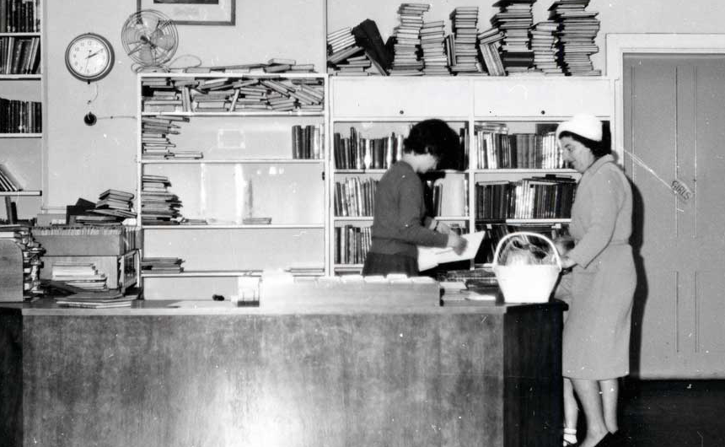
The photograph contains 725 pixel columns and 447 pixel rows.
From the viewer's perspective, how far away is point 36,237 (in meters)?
4.92

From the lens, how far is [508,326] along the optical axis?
163 inches

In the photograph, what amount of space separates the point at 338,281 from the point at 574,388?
1535 millimetres

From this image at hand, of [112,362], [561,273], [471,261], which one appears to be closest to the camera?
[112,362]

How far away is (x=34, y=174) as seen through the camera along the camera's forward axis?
22.2ft

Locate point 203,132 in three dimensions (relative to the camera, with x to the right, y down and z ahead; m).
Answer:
(-1.10, -0.63, 6.67)

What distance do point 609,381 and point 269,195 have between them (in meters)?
2.87

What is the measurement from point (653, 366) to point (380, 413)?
3673 millimetres

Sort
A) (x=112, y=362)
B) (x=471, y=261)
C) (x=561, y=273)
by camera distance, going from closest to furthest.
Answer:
(x=112, y=362), (x=561, y=273), (x=471, y=261)

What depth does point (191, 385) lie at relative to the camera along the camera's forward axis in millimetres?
4052

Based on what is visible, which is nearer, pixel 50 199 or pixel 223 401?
pixel 223 401

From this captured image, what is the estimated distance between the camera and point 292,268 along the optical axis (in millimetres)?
6521

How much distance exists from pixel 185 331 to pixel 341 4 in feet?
11.1

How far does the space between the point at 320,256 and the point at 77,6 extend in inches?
93.3

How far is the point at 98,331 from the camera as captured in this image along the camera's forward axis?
406 cm

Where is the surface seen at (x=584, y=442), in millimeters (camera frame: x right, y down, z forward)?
(1062, 1045, 4660)

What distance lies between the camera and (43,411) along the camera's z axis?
4034mm

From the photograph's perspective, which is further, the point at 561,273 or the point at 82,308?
the point at 561,273

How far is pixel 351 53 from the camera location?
250 inches

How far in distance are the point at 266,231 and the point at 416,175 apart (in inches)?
79.7

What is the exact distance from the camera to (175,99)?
6261 millimetres

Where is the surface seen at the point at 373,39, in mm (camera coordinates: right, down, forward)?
(75, -1210, 6305)

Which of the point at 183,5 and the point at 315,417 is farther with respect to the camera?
the point at 183,5
